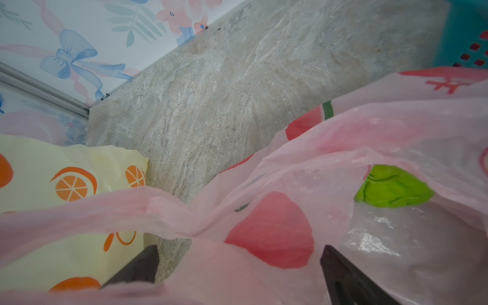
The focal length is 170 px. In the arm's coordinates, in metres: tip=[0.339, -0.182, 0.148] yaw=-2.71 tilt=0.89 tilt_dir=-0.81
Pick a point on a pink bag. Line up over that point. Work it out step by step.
Pink bag: at (421, 247)
Spot straight below the gripper: (280, 235)
Offset right in the picture: about 0.130 m
Offset up in the picture: about -0.006 m
Picture right, in the arm's axes = (cos(yaw), sin(yaw)) = (cos(-2.71), sin(-2.71)) = (-0.908, -0.418)
Picture up, in the arm's axes = (-sin(yaw), cos(yaw)) = (0.418, -0.908)
Move = offset right * picture right + offset up * picture up = 0.130 * (-0.908, -0.418) + (-0.006) * (0.418, -0.908) = (-0.121, -0.049) m
New position = tip + move = (0.339, -0.182) + (-0.121, -0.049) = (0.218, -0.231) m
Length of the move = sqrt((-0.121)^2 + (-0.049)^2) = 0.131 m
Lined up before moving (within 0.02 m)? 0.131 >= 0.02, so no
